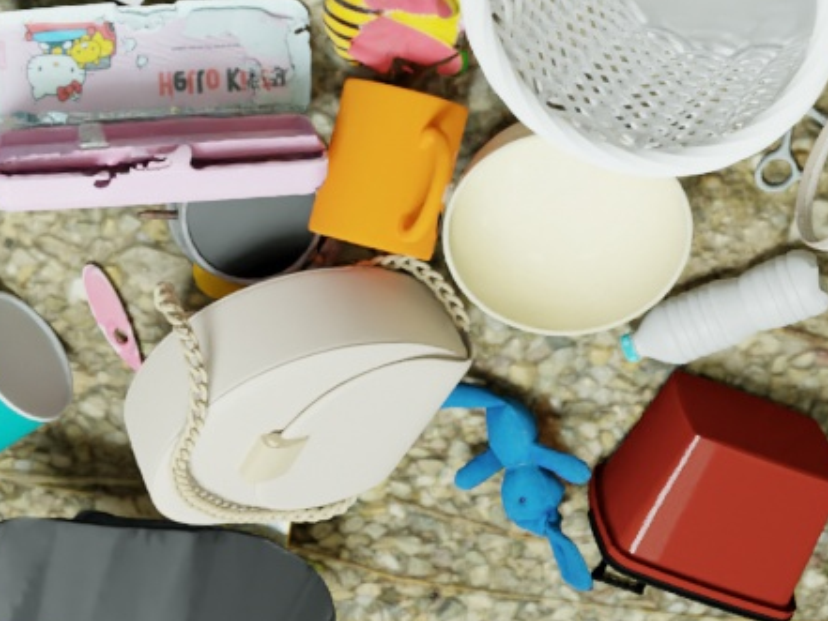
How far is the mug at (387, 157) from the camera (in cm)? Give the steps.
Endpoints: (409, 89), (369, 249)
True span ≈ 10.0 cm
Apparent span = √((409 − 369)² + (249 − 89)²) = 165 px
Focal length ≈ 1720 px
Distance = focal length × true span ÷ apparent span = 1720 × 10.0 ÷ 165 = 104.2 cm
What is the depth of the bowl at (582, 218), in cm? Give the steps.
Endpoints: (448, 201), (678, 281)
True span ≈ 15.3 cm
Apparent span = √((678 − 448)² + (281 − 201)²) = 244 px
Distance = focal length × true span ÷ apparent span = 1720 × 15.3 ÷ 244 = 107.9 cm
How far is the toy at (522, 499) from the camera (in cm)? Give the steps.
Endpoints: (460, 383), (590, 589)
True span ≈ 17.1 cm
Apparent span = √((590 − 460)² + (589 − 383)²) = 244 px
Distance = focal length × true span ÷ apparent span = 1720 × 17.1 ÷ 244 = 120.5 cm
